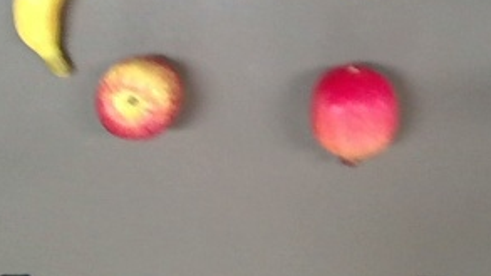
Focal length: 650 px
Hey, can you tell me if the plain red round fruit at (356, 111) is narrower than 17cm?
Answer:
yes
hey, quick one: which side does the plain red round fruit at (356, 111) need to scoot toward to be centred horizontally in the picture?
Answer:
left
